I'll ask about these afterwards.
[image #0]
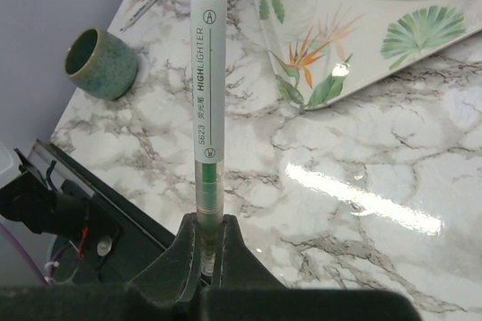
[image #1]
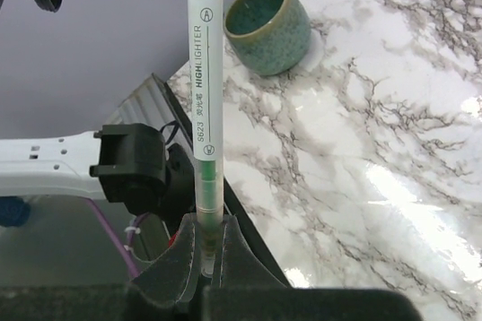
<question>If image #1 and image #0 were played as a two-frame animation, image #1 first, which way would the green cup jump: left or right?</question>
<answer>Left</answer>
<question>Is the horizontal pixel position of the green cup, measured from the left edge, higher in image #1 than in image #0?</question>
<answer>Yes</answer>
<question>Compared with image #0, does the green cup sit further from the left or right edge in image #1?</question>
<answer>Left</answer>
